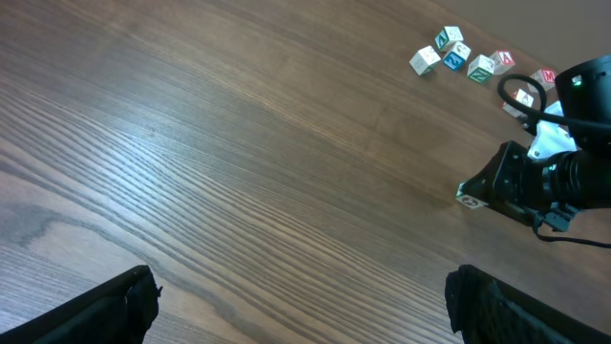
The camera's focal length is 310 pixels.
Looking through the camera, pixel (96,304) is about 7.0 centimeters away.
Seen from the camera, pixel (71,133) lies at a depth of 35.7 centimeters.
For pixel (355,225) versus pixel (341,53), closer to the camera is pixel (355,225).
Seen from the camera, pixel (251,92) lies at a depth of 43.1 centimeters.
The depth of pixel (227,155) is 39.1 centimeters.
Judging by eye, pixel (144,92) is 39.5 centimeters from the camera.
